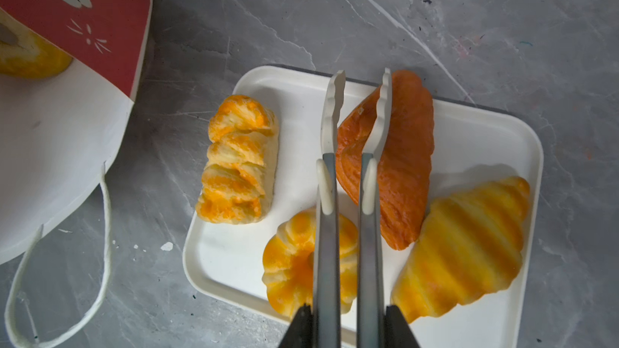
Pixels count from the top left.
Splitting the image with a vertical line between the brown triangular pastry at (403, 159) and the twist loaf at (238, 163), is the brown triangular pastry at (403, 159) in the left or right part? Right
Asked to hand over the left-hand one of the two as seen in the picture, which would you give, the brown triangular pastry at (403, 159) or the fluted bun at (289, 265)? The fluted bun
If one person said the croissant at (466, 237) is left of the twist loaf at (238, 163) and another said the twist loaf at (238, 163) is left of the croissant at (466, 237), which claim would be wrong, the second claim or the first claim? The first claim
